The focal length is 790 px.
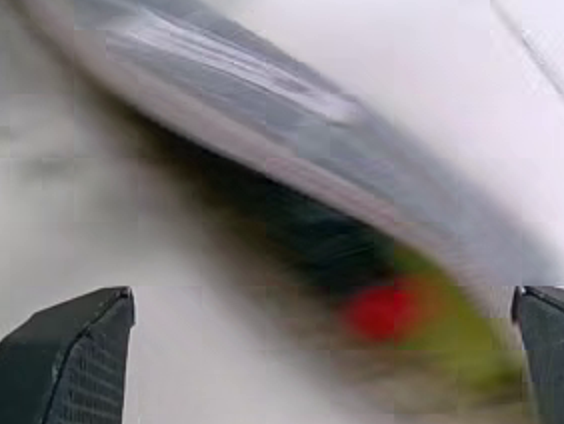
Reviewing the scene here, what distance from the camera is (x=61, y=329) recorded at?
0.078m

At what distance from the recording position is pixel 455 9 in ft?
0.990

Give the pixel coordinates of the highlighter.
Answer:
(467, 349)

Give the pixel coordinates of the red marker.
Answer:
(383, 309)

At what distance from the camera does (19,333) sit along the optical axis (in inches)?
3.07

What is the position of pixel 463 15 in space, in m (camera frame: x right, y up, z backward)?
(0.068, 0.073, -0.301)

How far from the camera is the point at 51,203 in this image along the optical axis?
0.651 feet

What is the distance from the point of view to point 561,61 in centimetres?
30.8

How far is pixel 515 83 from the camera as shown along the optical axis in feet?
0.963

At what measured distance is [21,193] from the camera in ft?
0.648

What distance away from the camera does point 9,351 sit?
0.073 meters
